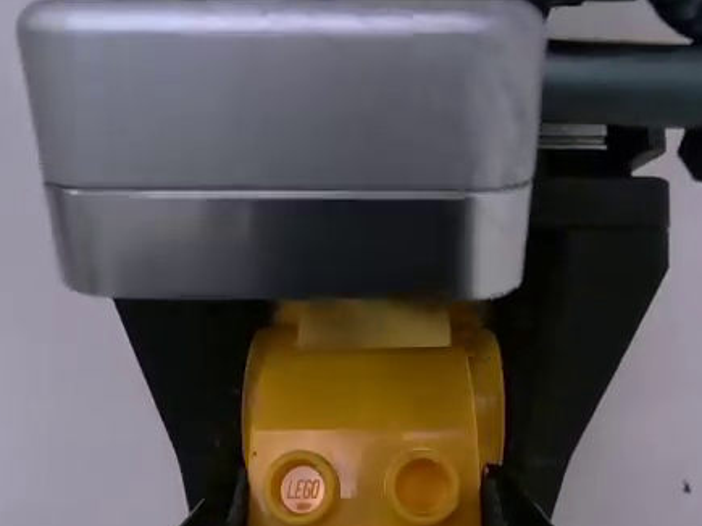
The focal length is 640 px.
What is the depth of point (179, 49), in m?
0.05
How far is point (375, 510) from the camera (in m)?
0.08
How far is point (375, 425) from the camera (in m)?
0.09
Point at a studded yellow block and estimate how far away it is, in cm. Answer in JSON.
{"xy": [370, 434], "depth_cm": 8.7}
